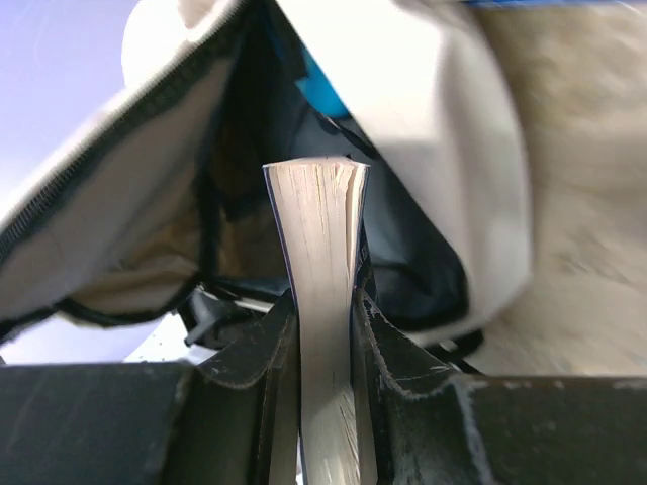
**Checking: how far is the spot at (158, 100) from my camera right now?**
0.193m

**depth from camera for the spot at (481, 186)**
0.178m

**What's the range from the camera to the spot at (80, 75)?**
0.565m

